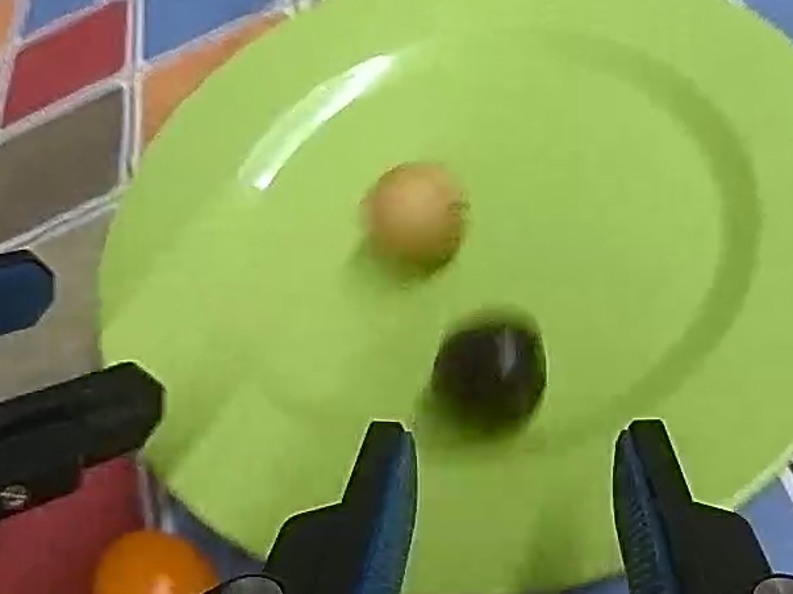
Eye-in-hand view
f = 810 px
Name the smaller of the two real objects: the green plate @ x=687, y=108 or the tan round fruit @ x=417, y=212.
the tan round fruit
From this view, does the dark purple fruit @ x=491, y=368 appear wider than 0.041m? Reply YES or NO.
NO
right or left: to end up in the horizontal centre of the frame, which way does the green plate @ x=687, y=108 move?
left
In image coordinates, must the tan round fruit @ x=417, y=212 move up or down to reach the dark purple fruit @ x=491, y=368?
down
